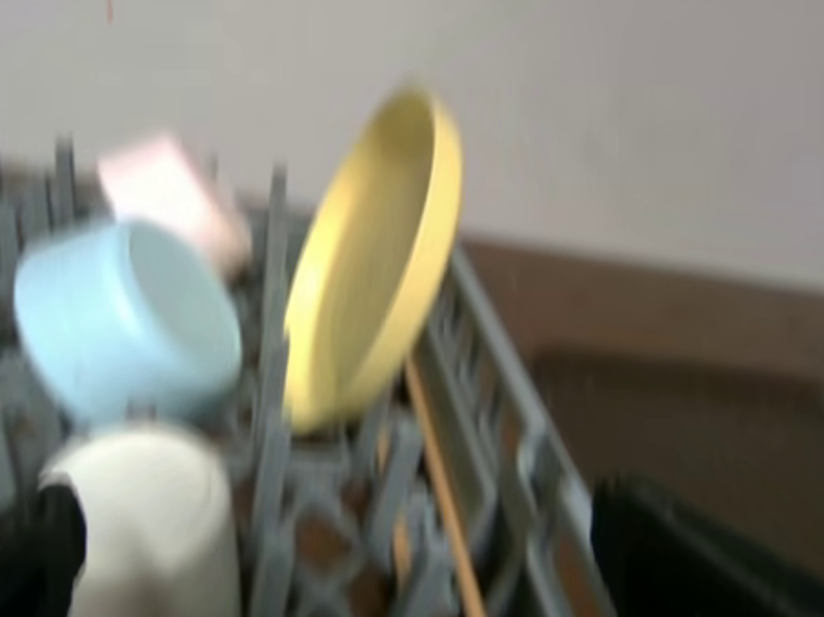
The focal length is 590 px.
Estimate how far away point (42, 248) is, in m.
0.28
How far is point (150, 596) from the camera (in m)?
0.16
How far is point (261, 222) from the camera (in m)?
0.52
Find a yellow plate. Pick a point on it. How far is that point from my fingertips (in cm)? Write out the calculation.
Where the fingertips would meet: pixel (325, 507), depth ≈ 9.5 cm
Yellow plate: pixel (377, 244), depth ≈ 32.9 cm
Ahead = object depth − fingertip depth = 32.9 − 9.5 = 23.4 cm
Right of the fingertips ≈ 2.7 cm
Down from the fingertips ≈ -6.3 cm
Straight-line distance = √(ahead² + right² + down²) = √(23.4² + 2.7² + (-6.3)²) = 24.4 cm
